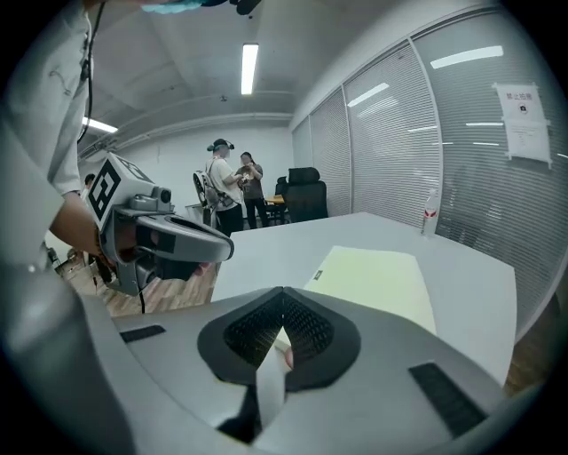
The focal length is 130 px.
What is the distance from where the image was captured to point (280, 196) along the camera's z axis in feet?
7.68

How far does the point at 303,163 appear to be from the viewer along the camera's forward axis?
292.5 centimetres

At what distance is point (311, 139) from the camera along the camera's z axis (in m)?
2.42

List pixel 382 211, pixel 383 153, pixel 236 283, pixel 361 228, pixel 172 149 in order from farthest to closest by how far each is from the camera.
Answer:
1. pixel 172 149
2. pixel 382 211
3. pixel 383 153
4. pixel 361 228
5. pixel 236 283

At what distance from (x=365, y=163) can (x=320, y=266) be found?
1.58 m

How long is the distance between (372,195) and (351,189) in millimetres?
345

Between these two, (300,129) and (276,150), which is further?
(276,150)

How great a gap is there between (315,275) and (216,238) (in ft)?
0.76

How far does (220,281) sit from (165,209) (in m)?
0.30

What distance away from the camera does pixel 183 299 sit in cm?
103.5

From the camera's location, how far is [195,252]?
11.8 centimetres

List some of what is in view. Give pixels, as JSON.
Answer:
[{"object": "ceiling strip light", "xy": [249, 68]}]

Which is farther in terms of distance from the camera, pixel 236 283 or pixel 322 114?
pixel 322 114

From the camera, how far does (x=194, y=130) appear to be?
2648mm

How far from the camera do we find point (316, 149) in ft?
7.59

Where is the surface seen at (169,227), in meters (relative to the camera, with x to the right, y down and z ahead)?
(-0.115, 0.002, 0.107)

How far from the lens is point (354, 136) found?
140.4 cm

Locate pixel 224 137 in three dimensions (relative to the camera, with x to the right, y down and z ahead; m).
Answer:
(-1.576, -2.247, 2.915)
